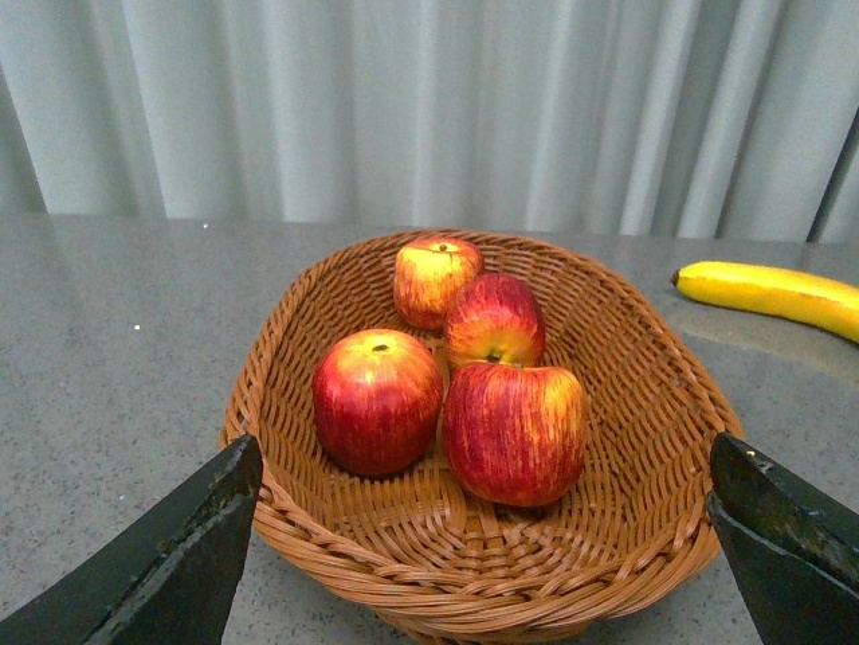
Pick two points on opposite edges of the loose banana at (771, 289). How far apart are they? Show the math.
True size ≈ 4.2 cm
Endpoints: (765, 313), (777, 267)
Size in pixels = √((777 - 765)² + (313 - 267)²) = 48 px
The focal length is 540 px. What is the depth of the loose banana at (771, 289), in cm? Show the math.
Distance = focal length · true size / size in pixels = 540 · 4.2 / 48 = 47.2 cm
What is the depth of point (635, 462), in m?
0.28
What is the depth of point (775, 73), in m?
0.59
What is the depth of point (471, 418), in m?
0.24
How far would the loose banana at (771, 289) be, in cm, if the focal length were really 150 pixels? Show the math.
Distance = focal length · true size / size in pixels = 150 · 4.2 / 48 = 13.1 cm
